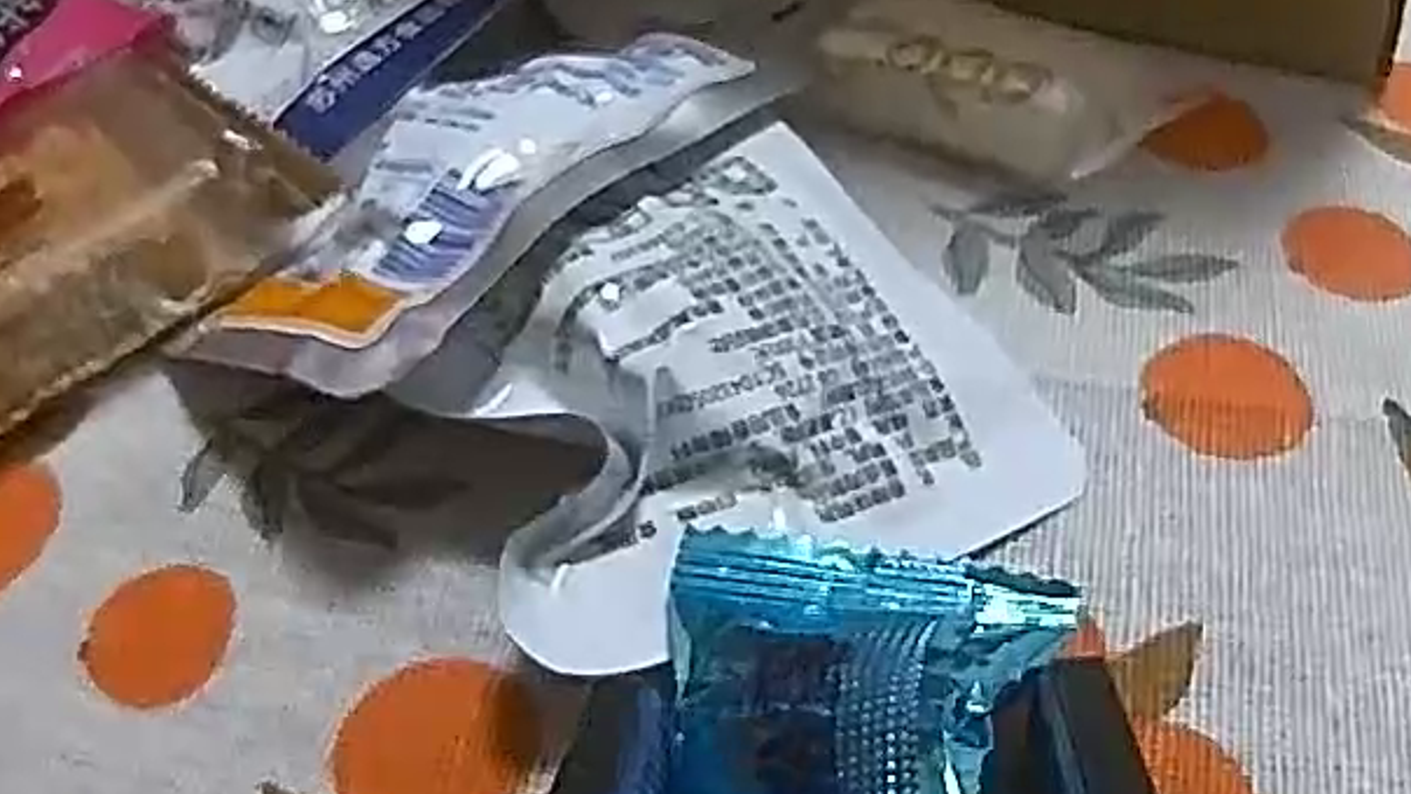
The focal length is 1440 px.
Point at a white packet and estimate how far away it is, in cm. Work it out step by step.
Location: (940, 71)
Edge pixels: (817, 39), (1144, 133)
Apparent size = sqrt((1144 - 817)**2 + (133 - 39)**2) = 340 px
Physical size ~ 4.6 cm
Distance = focal length * physical size / apparent size = 1440 * 4.6 / 340 = 19.5 cm
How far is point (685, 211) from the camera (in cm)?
15.9
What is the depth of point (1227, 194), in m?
0.186
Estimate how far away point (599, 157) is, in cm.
16.2
